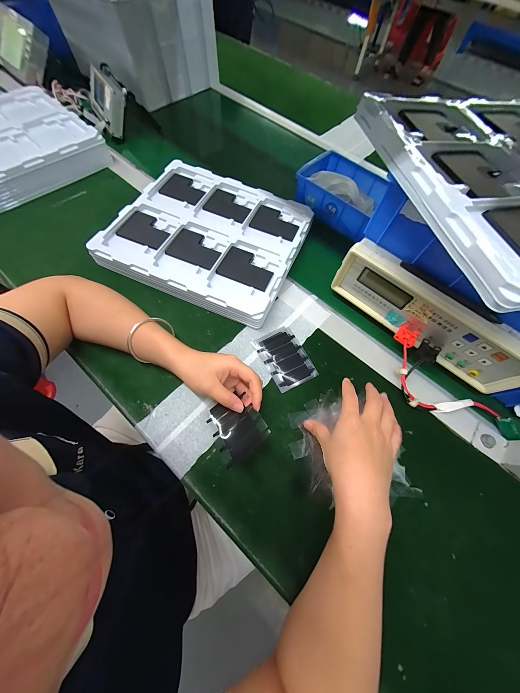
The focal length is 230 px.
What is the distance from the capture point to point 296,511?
27.6cm

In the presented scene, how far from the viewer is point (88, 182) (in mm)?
496

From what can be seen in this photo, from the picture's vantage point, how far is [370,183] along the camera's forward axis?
48.5 centimetres

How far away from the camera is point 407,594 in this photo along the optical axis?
0.830 ft

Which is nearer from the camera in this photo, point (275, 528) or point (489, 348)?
point (275, 528)

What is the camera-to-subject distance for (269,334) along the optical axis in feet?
1.23

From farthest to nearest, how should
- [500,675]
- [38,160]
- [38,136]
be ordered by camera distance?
1. [38,136]
2. [38,160]
3. [500,675]

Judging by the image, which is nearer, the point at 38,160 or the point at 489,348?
the point at 489,348

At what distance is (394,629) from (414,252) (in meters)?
0.44

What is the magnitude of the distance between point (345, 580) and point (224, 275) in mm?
391

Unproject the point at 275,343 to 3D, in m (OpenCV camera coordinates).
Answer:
(0.025, -0.006, 0.367)

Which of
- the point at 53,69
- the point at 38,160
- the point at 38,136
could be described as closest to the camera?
the point at 38,160

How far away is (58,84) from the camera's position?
21.73 inches

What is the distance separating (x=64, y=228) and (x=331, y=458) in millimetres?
602

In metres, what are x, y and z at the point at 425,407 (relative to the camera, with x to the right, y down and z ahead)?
(0.245, 0.090, 0.335)

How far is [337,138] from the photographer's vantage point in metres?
0.65

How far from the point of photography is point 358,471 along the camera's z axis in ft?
0.70

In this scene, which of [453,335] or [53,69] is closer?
[453,335]

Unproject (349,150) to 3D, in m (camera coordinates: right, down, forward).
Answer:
(0.246, -0.541, 0.624)

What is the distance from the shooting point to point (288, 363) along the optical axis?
355 millimetres

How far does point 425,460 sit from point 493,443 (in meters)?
0.10

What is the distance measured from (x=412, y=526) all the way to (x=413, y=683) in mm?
130
